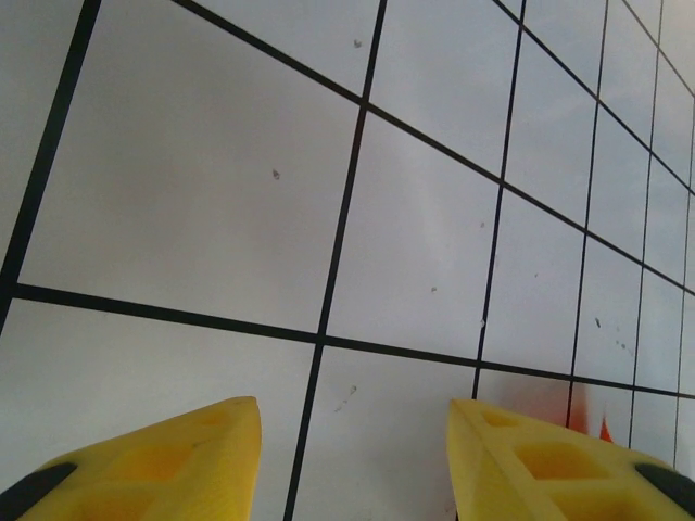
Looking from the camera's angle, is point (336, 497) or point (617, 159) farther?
point (617, 159)

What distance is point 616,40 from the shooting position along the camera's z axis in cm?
32.9

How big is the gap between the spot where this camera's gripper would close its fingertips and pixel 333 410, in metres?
0.080

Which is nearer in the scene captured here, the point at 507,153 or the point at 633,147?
the point at 507,153

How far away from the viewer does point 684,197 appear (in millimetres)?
416

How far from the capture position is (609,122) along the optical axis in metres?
0.319

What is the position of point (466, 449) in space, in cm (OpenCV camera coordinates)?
(2.3, 3.5, 8.0)

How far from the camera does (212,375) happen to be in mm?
141

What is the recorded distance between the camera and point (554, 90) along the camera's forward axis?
0.273 metres

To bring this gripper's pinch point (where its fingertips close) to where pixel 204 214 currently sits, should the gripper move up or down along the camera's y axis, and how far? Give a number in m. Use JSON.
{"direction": "up", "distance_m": 0.050}

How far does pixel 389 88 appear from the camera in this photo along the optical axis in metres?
0.190

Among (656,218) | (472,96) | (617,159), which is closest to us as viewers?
(472,96)

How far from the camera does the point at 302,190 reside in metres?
0.163

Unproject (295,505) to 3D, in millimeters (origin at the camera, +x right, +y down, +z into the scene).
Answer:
(-18, 90, 159)

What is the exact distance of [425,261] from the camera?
20.1cm

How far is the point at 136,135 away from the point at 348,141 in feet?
0.265

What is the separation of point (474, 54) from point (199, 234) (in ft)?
0.576

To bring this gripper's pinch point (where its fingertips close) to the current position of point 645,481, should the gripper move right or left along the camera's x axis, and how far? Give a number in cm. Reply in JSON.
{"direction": "right", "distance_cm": 4.1}

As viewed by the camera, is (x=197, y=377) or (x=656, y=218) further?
(x=656, y=218)

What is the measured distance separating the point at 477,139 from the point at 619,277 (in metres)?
0.188

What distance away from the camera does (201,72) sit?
14.1cm

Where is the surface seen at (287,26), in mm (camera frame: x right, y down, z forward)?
(-22, -89, 161)

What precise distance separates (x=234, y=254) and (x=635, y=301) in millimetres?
336

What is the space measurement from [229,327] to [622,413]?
32.2 centimetres

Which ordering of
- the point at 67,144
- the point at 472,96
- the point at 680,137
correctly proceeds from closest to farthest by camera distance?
the point at 67,144
the point at 472,96
the point at 680,137

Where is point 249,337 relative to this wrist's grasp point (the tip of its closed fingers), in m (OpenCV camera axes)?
(-0.035, -0.009, 0.056)

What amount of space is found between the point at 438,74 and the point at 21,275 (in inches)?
7.42
